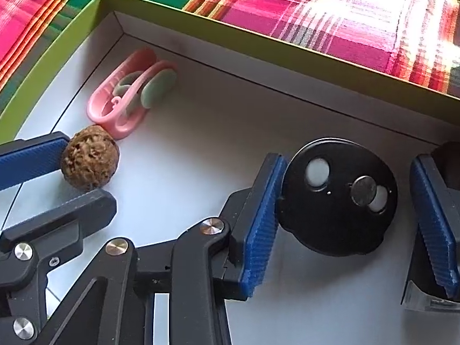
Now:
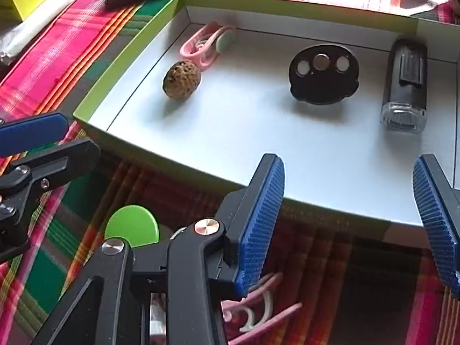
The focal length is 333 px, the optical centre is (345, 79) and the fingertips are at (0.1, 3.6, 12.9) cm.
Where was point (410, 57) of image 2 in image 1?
out of view
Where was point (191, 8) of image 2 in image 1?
[122, 15]
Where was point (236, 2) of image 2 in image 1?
[185, 22]
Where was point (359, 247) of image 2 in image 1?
out of view
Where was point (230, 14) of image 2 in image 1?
[175, 37]
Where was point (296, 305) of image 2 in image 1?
out of view
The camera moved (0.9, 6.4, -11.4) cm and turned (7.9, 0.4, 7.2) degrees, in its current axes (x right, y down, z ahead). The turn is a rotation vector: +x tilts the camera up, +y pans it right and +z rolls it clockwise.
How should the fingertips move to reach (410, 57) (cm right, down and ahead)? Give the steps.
Same point in image 1: out of view, so can't triangulate
Depth ≈ 21.8 cm
Right of the camera = (x - centre x) * depth / focal length = (410 - 345) * 21.8 / 333 = 4.3 cm
Down from the camera = (y - centre y) * depth / focal length = (57 - 79) * 21.8 / 333 = -1.4 cm
Offset = (right, down, depth) - fingertips = (4.3, -1.4, 21.8) - (0.1, 3.6, 12.9) = (4.2, -5.0, 8.9) cm
Is that point where the fingertips would close? no
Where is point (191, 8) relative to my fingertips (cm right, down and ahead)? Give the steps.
Same point in image 1: (122, 15)
Lens distortion: significant, but it mostly cancels in the depth
Without the rotation = (122, 15) rotated by (-7.9, -0.4, -7.2) degrees = (118, 90)
Shift in y = 90 - 8 = 82 px
Pixels from centre = 90 - 79 = 11 px
Depth = (focal length * move down - pixels from centre * move ahead) / shift = (333 * 6.4 - 11 * (-11.4)) / 82 = (2131.2 - (-125.4)) / 82 = 2256.6 / 82 = 27.5 cm
Right of the camera ≈ -14.0 cm
Down from the camera ≈ -6.5 cm
Offset = (right, down, depth) - fingertips = (-14.0, -6.5, 27.5) - (0.1, 3.6, 12.9) = (-14.1, -10.1, 14.6) cm
Is that point where the fingertips would close? no
